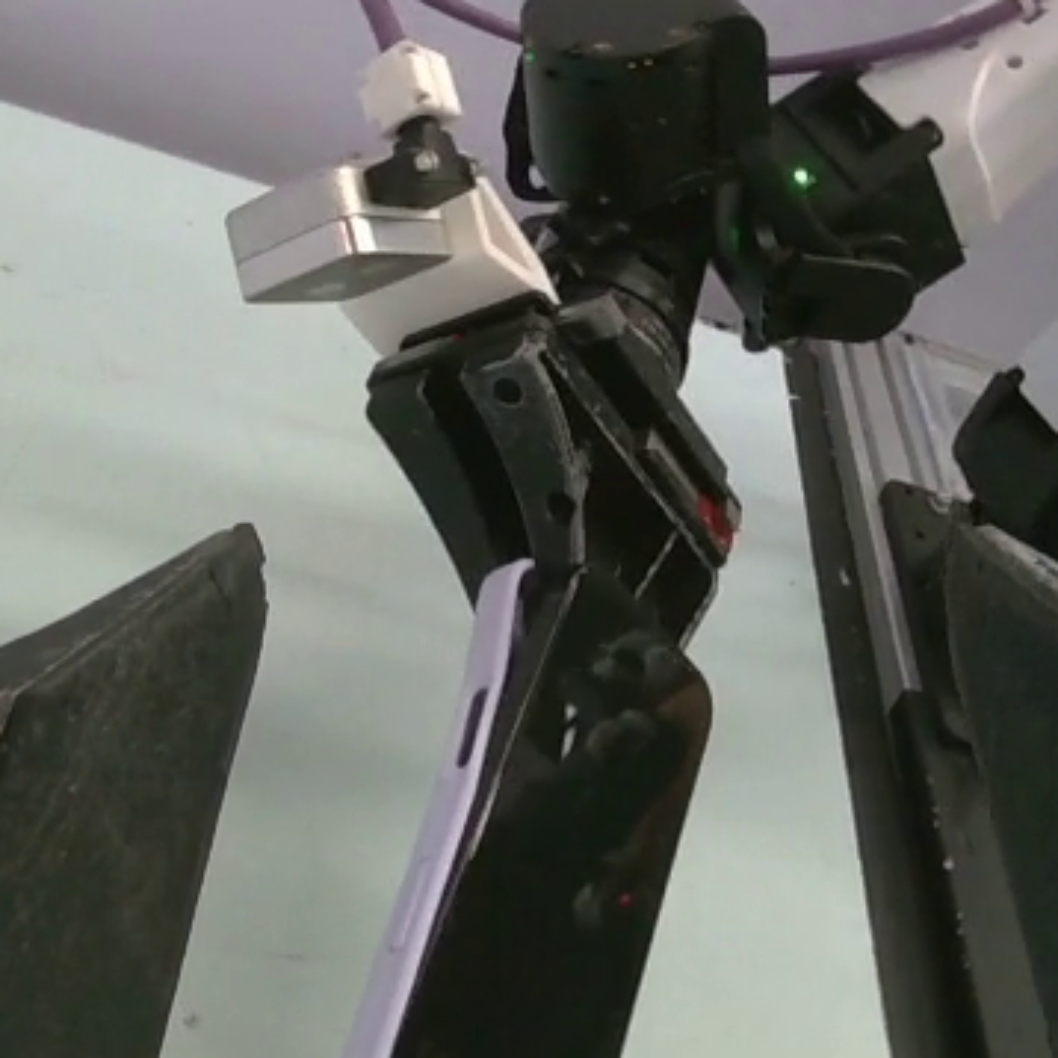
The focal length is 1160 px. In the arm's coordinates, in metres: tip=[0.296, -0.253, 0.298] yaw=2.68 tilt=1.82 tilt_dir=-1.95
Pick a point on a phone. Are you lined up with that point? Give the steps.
Phone: pixel (524, 920)
Spot straight below the gripper: (413, 991)
Offset right in the image ≈ 0.022 m
Offset up in the image ≈ 0.020 m
Image right, in the arm's axes = (cos(yaw), sin(yaw)) = (cos(2.68), sin(2.68)) = (-0.895, 0.445)
Image up, in the arm's axes = (-sin(yaw), cos(yaw)) = (-0.445, -0.895)
Move = offset right × image right + offset up × image up = 0.022 × (-0.895, 0.445) + 0.020 × (-0.445, -0.895) = (-0.029, -0.008) m
Target = tip + move = (0.296, -0.253) + (-0.029, -0.008) = (0.267, -0.261) m
Length of the move = √((-0.029)² + (-0.008)²) = 0.030 m
Lined up (within 0.02 m)? 0.030 ≥ 0.02, so no
